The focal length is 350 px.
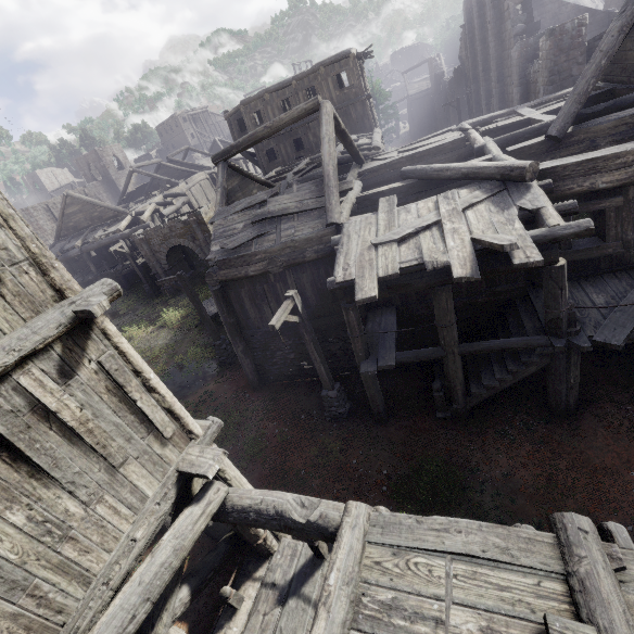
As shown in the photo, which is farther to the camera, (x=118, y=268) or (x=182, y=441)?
(x=118, y=268)

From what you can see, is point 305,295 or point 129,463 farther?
point 305,295

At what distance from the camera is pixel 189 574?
17.8 ft

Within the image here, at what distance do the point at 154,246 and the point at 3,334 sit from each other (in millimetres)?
23334

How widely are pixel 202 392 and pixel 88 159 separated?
6361cm

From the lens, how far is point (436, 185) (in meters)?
11.3

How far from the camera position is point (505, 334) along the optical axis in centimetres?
981

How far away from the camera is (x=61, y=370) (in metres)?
3.94

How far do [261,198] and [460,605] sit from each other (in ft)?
37.9

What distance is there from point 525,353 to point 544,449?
2.41m

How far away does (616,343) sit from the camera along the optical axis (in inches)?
295

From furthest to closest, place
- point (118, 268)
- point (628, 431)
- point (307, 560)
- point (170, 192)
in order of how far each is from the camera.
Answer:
point (170, 192) → point (118, 268) → point (628, 431) → point (307, 560)

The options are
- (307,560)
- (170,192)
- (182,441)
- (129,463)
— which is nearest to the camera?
(129,463)

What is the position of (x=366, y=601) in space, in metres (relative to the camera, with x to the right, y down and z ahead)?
(0.49, 2.84, 3.44)

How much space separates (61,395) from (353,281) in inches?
238

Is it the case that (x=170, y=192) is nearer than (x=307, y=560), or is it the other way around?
(x=307, y=560)

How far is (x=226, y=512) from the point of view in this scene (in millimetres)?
5272

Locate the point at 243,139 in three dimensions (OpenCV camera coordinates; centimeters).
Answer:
(-287, -689, 1351)

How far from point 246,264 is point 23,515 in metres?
8.87

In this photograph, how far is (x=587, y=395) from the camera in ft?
31.3

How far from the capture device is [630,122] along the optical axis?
960 centimetres

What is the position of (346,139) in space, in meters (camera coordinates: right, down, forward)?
(1.19, -7.27, 14.41)

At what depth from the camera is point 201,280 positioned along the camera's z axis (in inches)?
1067
